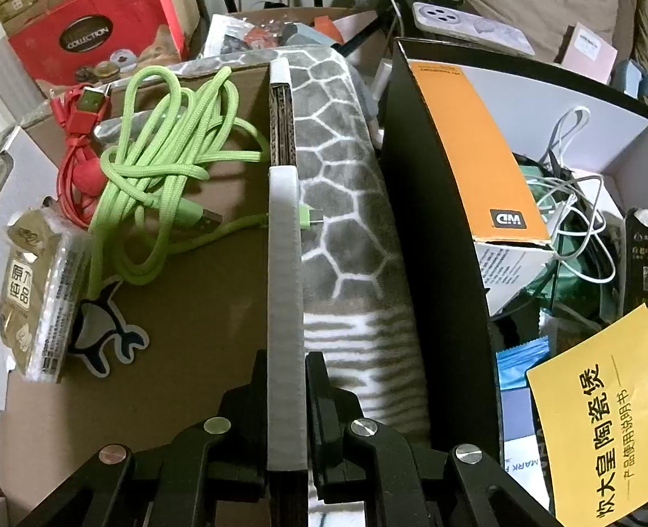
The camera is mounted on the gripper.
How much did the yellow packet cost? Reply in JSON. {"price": null, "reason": "can't tell from the photo"}
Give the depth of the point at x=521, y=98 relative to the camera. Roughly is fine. around 20 centimetres
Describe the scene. Two open boxes sit side by side on a grey and white patterned fabric, with black gripper jaws straddling a box wall at the bottom. The left box holds coiled cables, a plastic-wrapped packet and a sticker, while the right one is filled with cartons, white cables and packets. More clutter, including a red box, is visible at the top.
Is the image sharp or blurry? Mostly sharp
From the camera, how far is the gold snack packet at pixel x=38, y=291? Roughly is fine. around 11 centimetres
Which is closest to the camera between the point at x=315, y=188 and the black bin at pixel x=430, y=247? the black bin at pixel x=430, y=247
